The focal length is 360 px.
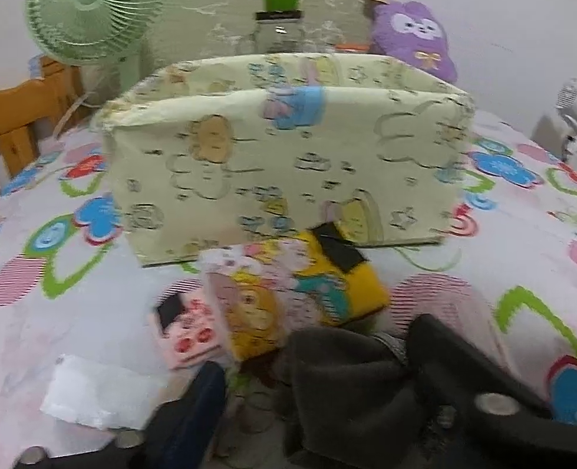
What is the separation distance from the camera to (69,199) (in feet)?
1.00

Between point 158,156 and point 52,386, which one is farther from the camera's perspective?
point 158,156

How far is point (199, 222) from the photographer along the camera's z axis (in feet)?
0.63

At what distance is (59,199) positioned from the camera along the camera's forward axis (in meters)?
0.31

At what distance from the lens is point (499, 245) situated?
0.22 metres

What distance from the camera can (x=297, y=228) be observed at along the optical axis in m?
0.20

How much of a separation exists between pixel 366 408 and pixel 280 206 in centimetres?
11.6

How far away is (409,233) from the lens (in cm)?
20.8

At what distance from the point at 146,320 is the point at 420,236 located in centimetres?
16.5

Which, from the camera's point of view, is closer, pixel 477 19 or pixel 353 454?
pixel 353 454

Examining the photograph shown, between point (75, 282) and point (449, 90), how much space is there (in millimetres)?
257

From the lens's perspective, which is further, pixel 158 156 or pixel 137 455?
pixel 158 156

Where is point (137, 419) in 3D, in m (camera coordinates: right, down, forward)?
(-0.059, 0.067, 0.116)

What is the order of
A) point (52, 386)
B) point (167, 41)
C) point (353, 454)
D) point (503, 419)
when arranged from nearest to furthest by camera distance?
1. point (503, 419)
2. point (353, 454)
3. point (52, 386)
4. point (167, 41)

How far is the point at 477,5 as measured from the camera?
0.56 meters

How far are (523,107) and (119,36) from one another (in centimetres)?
83.2

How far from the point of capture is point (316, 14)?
579mm

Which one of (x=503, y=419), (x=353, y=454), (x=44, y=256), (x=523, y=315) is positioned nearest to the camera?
(x=503, y=419)

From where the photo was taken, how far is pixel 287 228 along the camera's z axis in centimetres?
20.0

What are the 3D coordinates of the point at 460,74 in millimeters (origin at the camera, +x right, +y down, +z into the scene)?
(348, -350, 653)

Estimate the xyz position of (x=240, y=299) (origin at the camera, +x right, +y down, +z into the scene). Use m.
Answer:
(-0.019, 0.026, 0.141)

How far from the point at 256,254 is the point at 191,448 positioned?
0.312ft

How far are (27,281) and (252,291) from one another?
0.620ft
